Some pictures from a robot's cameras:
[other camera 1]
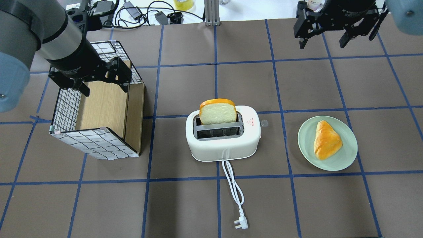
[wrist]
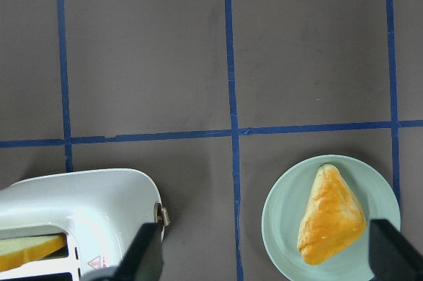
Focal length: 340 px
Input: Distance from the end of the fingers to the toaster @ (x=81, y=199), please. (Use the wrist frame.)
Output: Estimated at 26.8 centimeters.
